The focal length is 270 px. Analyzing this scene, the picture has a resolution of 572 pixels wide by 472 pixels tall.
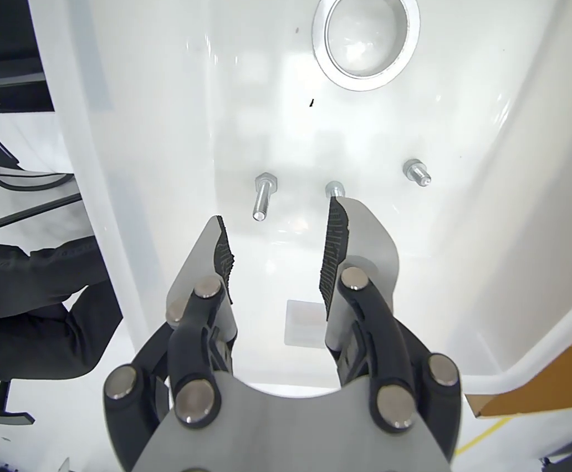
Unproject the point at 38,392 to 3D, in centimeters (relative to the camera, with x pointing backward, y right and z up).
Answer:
(-189.8, -179.3, -113.7)

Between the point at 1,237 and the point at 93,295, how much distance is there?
0.68m

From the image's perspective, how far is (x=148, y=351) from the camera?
78mm

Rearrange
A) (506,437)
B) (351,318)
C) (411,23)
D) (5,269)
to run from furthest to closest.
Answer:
1. (506,437)
2. (5,269)
3. (411,23)
4. (351,318)

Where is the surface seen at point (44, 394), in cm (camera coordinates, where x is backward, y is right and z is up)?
(-189.6, -174.6, -114.0)

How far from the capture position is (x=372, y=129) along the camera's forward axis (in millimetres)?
150

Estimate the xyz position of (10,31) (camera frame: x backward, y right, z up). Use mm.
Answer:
(-412, -484, 354)

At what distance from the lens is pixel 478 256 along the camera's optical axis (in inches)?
8.04

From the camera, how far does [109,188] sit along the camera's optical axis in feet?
0.27

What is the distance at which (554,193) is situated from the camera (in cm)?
16.3

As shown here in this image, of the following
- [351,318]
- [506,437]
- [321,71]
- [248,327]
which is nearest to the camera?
[351,318]

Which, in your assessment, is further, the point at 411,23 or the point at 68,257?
the point at 68,257

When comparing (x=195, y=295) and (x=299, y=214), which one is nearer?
(x=195, y=295)

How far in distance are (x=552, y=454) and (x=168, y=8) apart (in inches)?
209.77

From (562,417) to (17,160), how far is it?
405.2 centimetres

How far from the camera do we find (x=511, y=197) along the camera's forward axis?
0.17 metres

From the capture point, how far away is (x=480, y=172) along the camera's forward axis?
6.36 inches

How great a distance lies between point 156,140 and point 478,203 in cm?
21.8

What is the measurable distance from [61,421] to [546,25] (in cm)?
328.7

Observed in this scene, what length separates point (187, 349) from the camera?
0.07 metres

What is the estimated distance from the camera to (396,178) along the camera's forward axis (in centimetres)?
16.8

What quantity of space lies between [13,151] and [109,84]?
1.999 ft

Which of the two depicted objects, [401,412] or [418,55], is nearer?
[401,412]
